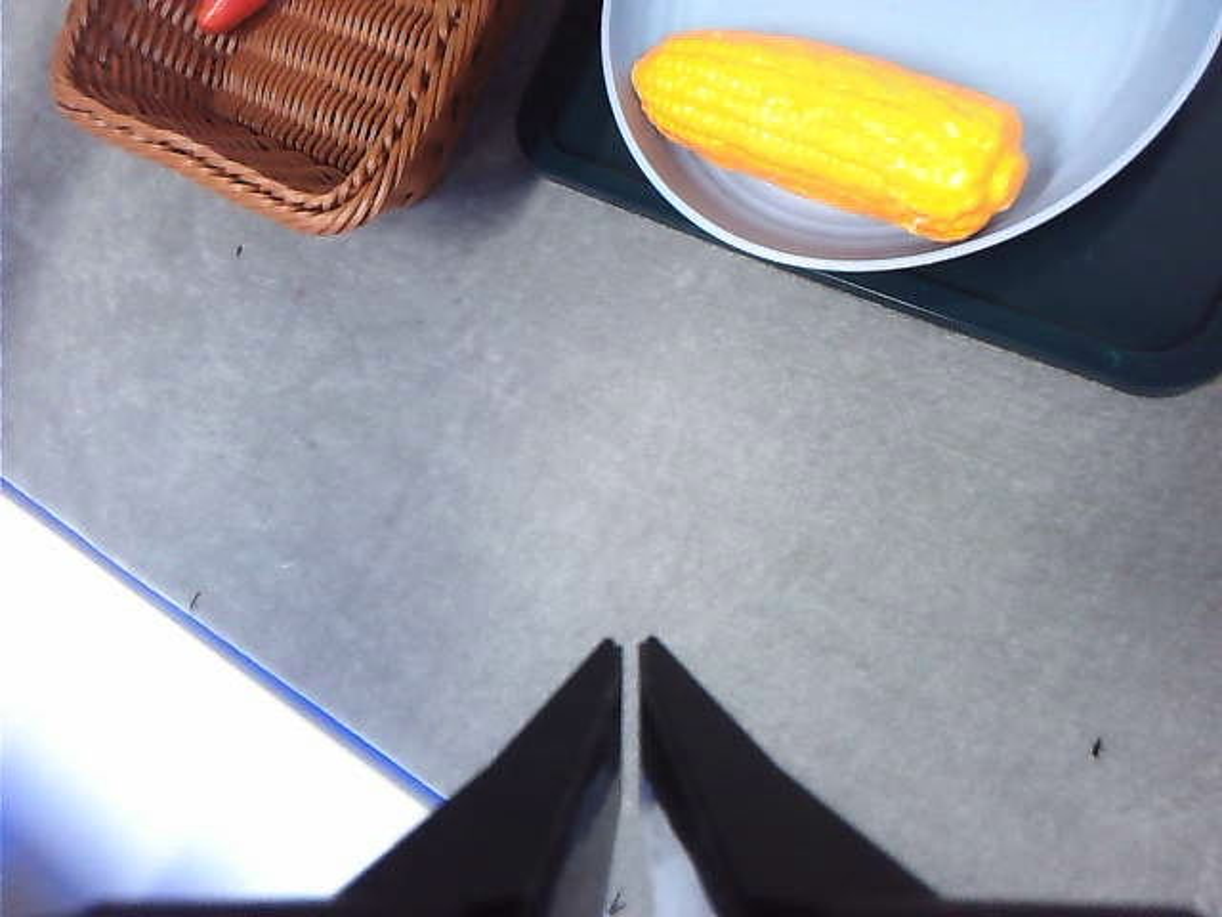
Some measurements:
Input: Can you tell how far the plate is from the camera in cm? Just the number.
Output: 27.4
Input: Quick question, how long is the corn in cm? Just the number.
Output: 13.2
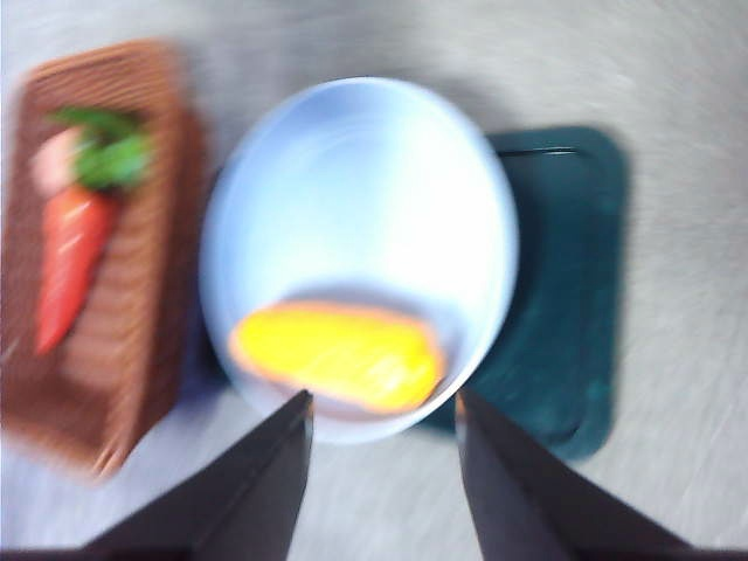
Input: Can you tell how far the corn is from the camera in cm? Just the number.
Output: 25.2
